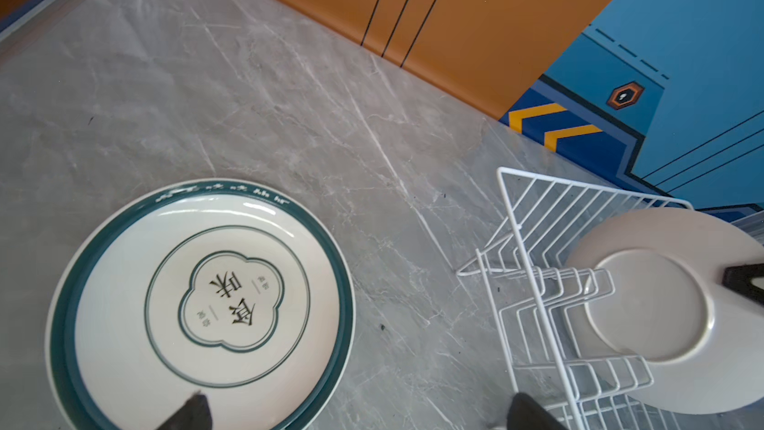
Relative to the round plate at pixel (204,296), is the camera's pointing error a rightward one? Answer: yes
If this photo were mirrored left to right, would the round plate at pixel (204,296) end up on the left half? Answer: no
